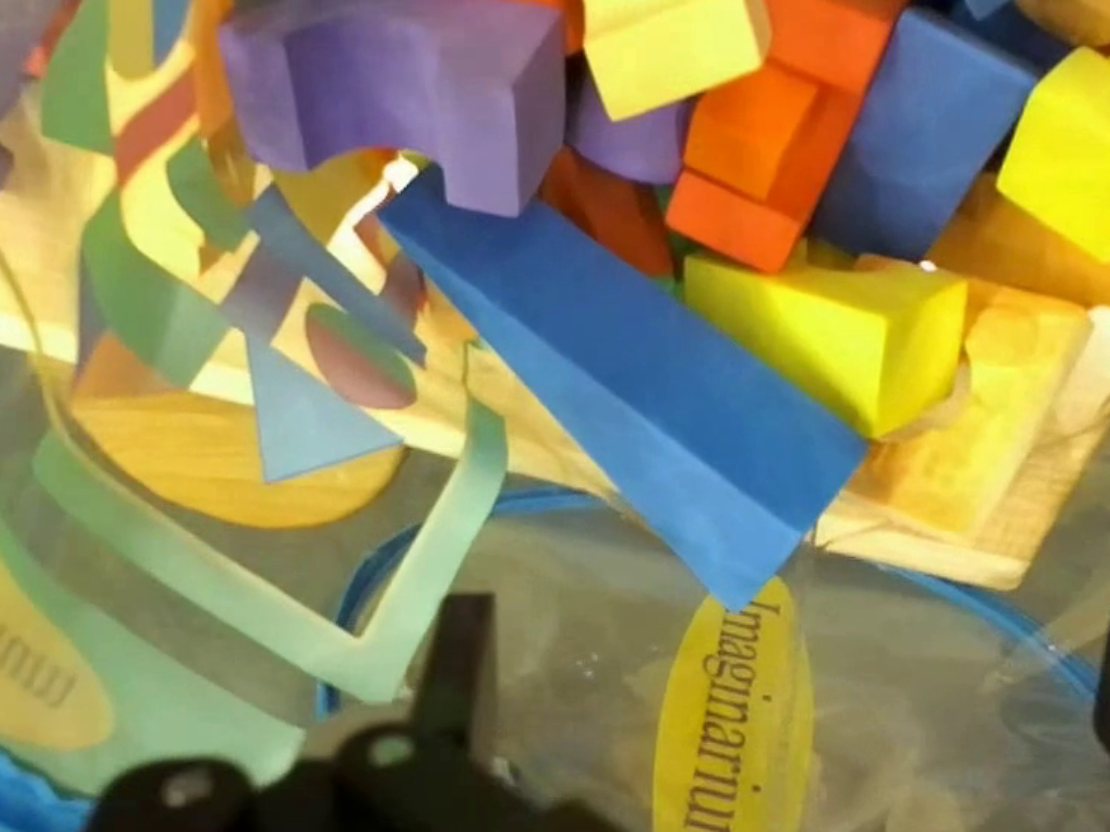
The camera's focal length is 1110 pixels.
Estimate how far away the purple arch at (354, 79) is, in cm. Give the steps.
Real span ≈ 8.3 cm
Opposite edges: (223, 57), (564, 116)
Apparent span = √((564 − 223)² + (116 − 57)²) = 346 px
Depth = focal length × real span ÷ apparent span = 1110 × 8.3 ÷ 346 = 26.6 cm
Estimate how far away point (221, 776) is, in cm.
10.8
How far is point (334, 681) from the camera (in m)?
0.272
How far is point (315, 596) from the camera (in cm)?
27.8
